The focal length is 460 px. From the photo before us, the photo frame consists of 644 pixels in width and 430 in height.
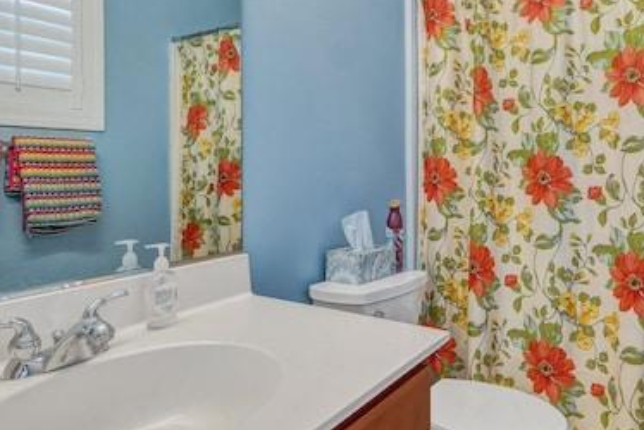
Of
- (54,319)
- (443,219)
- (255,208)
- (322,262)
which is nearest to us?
(54,319)

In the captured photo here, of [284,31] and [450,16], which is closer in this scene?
[284,31]

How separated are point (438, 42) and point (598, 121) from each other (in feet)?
2.16

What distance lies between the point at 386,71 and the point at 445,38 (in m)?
0.27

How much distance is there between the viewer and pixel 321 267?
1.41 m

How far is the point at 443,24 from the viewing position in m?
1.66

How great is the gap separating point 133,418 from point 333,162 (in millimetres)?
840

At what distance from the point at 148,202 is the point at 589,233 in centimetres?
130

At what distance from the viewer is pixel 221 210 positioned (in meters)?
1.13

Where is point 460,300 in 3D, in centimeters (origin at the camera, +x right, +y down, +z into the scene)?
(54, 32, 173)

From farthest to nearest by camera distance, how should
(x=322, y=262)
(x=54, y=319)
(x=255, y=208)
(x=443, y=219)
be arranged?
(x=443, y=219)
(x=322, y=262)
(x=255, y=208)
(x=54, y=319)

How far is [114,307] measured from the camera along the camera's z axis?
0.95 metres

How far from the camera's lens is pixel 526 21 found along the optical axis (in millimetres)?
1457

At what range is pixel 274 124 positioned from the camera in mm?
1220

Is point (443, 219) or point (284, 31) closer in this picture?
point (284, 31)

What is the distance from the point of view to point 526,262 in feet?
5.07

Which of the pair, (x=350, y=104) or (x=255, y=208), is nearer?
(x=255, y=208)

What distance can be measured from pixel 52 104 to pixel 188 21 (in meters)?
0.34

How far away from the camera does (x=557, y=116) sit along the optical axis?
1440 millimetres

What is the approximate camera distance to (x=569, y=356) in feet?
4.94

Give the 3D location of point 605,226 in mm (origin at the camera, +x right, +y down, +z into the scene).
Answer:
(911, 35, 1385)

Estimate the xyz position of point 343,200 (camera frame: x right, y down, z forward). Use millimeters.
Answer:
(77, -53, 1477)

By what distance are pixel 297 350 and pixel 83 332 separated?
35 cm
